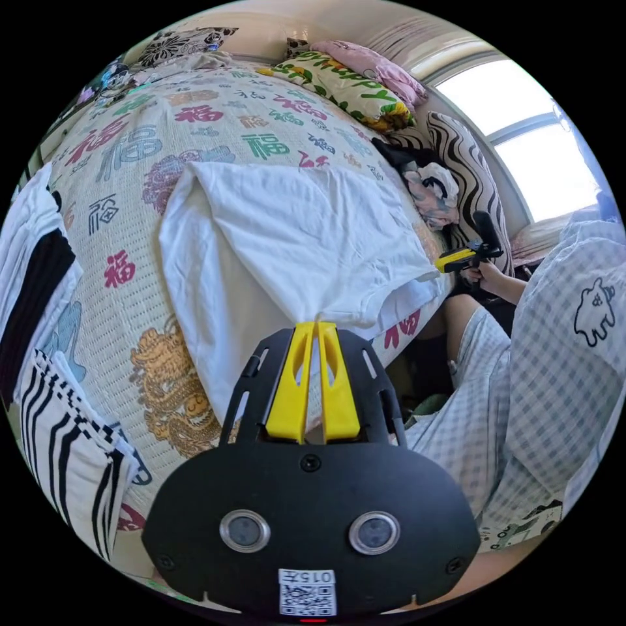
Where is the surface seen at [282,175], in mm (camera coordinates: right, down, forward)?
(-68, -292, 297)

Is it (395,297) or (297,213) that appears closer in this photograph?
(297,213)

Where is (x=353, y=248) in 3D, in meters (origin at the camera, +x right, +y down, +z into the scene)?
(0.075, -0.142, 0.346)

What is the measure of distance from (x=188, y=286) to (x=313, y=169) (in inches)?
15.05

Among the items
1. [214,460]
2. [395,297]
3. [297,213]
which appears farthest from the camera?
[395,297]

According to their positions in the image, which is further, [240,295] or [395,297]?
[395,297]

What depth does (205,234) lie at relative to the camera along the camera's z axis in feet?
0.741

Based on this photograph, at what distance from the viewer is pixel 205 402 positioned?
7.59 inches

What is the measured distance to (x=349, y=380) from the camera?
3.15 inches

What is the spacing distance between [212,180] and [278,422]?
35.5cm

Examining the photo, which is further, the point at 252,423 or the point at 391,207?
the point at 391,207

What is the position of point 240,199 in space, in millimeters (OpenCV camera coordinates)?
(-125, -199, 247)

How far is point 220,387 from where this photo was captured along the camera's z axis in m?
0.202

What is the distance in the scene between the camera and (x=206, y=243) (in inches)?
8.89

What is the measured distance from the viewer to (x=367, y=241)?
0.371 m

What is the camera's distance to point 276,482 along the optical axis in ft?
0.130

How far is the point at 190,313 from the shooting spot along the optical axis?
0.672ft

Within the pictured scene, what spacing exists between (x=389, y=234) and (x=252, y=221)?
1.122 feet

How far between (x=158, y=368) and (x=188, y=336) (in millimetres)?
57

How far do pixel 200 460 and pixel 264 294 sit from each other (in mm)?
231

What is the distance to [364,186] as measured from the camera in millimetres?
407

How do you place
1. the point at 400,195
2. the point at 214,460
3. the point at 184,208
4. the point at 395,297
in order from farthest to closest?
the point at 400,195 > the point at 395,297 > the point at 184,208 > the point at 214,460

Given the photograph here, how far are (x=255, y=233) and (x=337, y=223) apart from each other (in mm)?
172
